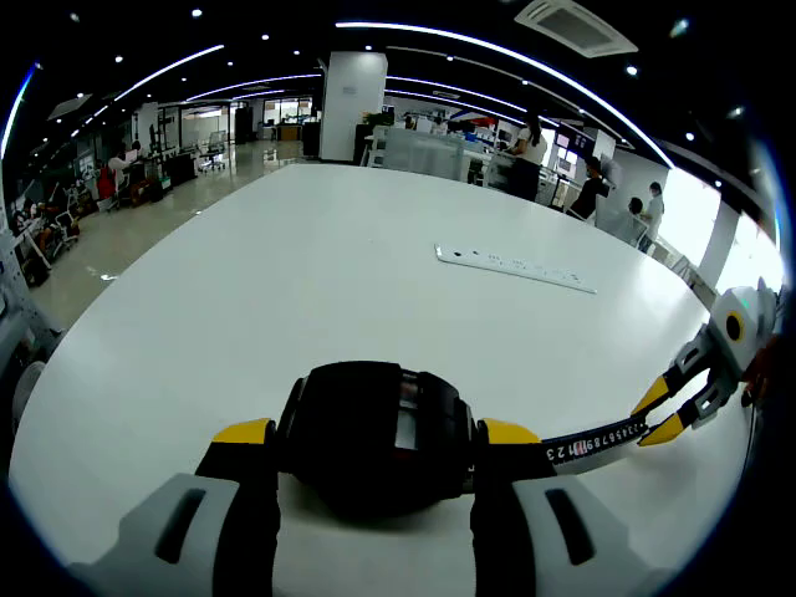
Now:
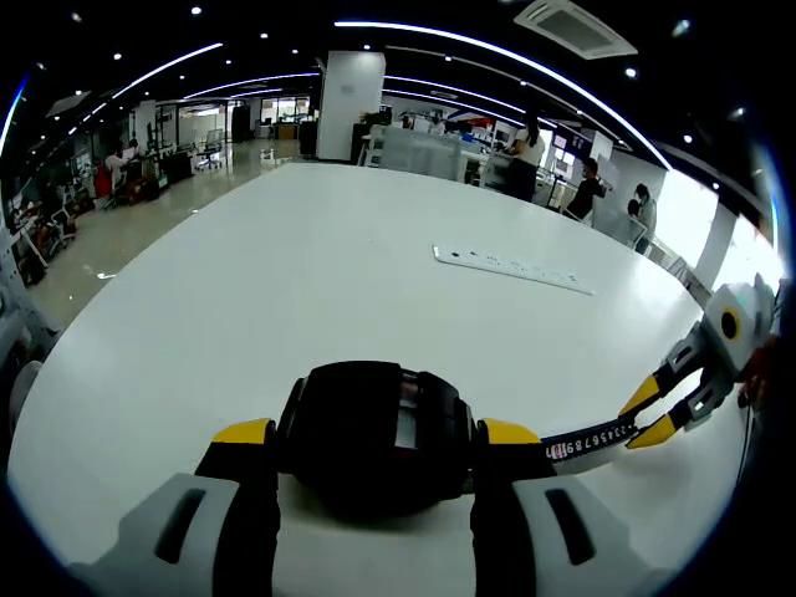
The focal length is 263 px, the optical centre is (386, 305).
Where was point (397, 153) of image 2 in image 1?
[399, 153]
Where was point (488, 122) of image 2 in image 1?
[490, 122]
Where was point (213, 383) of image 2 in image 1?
[214, 383]
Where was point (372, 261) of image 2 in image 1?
[373, 262]
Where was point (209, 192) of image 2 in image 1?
[212, 193]
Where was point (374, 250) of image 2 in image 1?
[376, 250]
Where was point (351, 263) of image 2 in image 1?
[352, 263]
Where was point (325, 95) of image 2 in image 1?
[327, 96]
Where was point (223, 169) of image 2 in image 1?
[226, 171]
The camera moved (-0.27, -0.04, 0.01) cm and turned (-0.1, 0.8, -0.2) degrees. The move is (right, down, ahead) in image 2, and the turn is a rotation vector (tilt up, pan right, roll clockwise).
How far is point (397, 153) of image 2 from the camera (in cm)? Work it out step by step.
Same point in image 1: (399, 153)
Lens distortion: too large to triangulate
Depth ~ 132.1 cm
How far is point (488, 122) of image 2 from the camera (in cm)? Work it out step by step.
Same point in image 1: (490, 122)
Lens distortion: too large to triangulate
Depth ~ 485.1 cm
